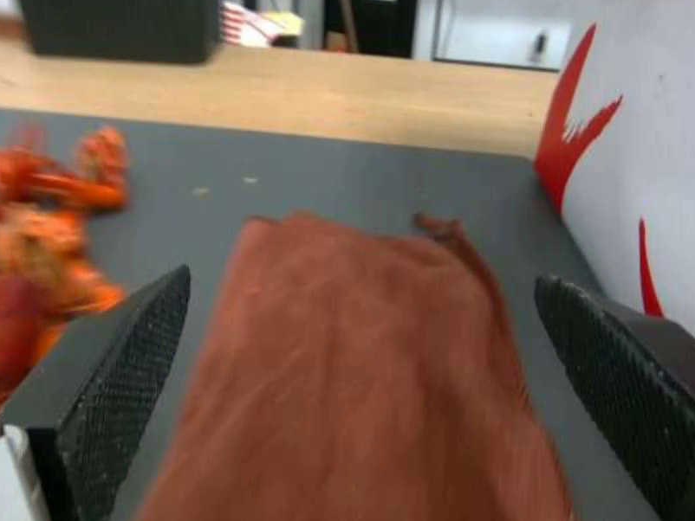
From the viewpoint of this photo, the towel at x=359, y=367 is 0.18 metres away.
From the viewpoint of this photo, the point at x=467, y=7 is 2.81 metres away.
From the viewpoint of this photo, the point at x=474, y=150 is 0.38 metres away.
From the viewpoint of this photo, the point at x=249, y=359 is 0.17 metres away.
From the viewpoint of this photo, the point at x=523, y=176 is 0.35 metres away.
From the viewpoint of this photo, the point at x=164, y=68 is 0.49 metres away.
